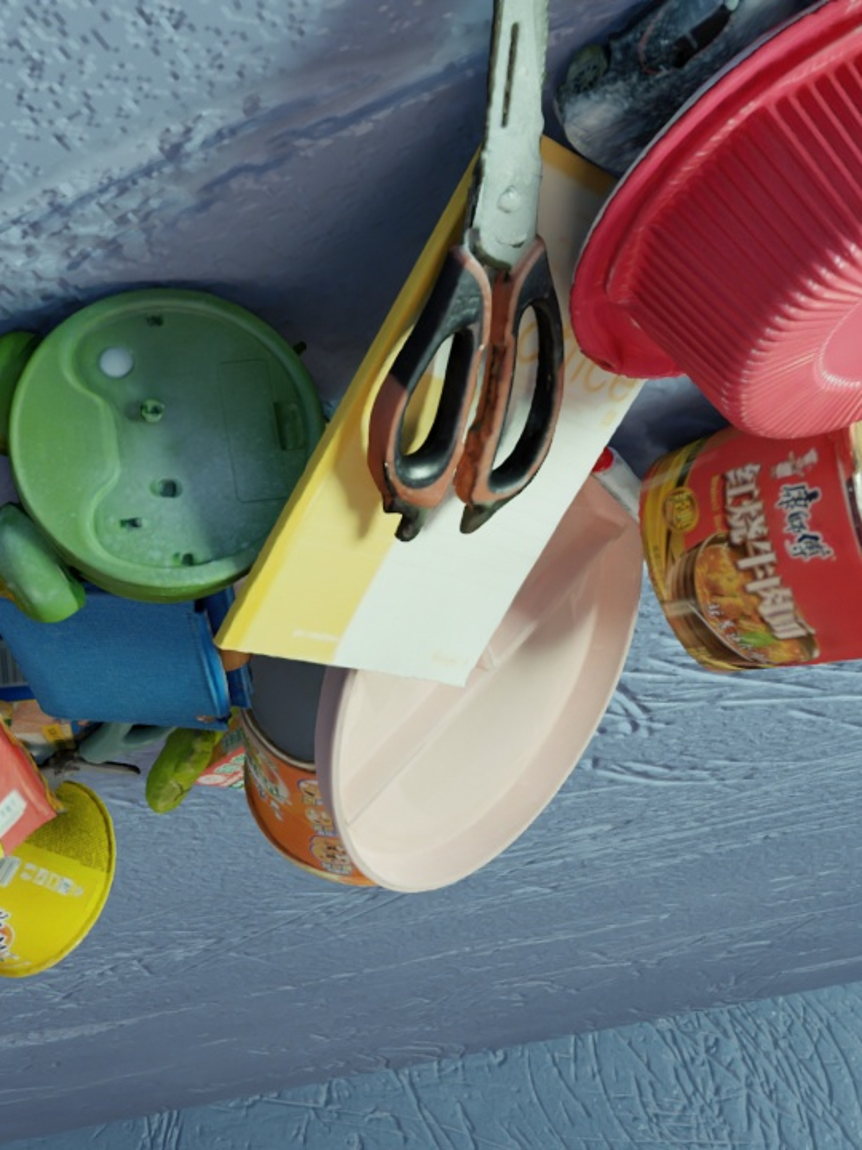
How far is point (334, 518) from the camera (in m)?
0.538
